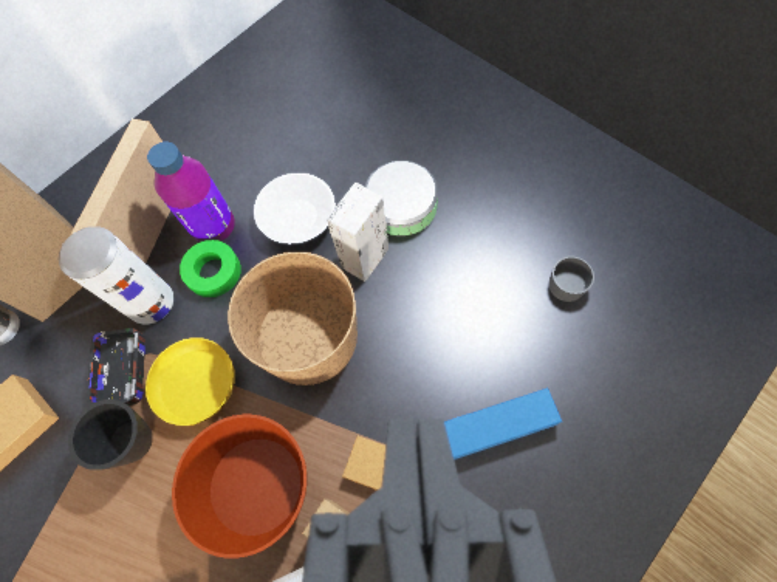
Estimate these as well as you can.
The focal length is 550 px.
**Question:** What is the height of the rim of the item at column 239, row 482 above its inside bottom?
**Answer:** ~52mm

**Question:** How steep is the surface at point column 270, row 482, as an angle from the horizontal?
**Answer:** ~0°

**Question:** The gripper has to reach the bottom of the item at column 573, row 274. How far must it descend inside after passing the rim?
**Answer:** ~24mm

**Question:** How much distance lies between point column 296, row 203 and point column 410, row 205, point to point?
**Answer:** ~141mm

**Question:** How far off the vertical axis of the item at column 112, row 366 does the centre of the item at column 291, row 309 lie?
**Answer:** ~203mm

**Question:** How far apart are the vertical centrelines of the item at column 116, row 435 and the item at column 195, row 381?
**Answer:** ~82mm

